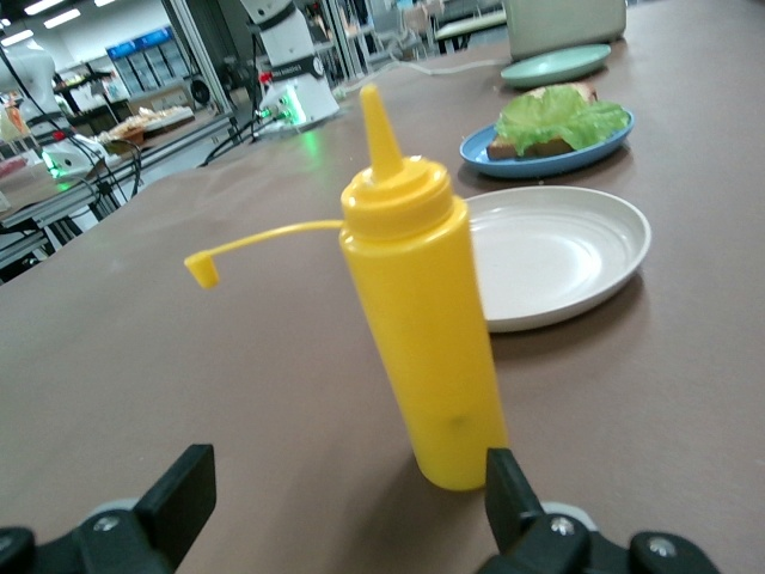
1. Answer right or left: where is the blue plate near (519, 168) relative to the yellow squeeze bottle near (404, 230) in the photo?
Right.
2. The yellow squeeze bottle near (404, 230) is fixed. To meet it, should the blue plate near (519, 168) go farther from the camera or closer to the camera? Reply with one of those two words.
Closer.
